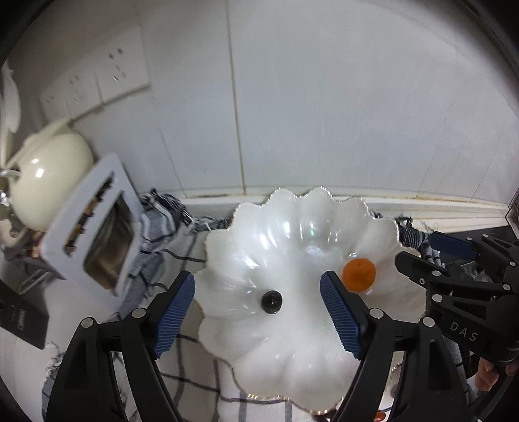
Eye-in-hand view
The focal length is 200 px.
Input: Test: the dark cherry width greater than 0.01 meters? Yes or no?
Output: Yes
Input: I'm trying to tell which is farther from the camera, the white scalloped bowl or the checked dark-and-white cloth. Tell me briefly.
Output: Farther: the checked dark-and-white cloth
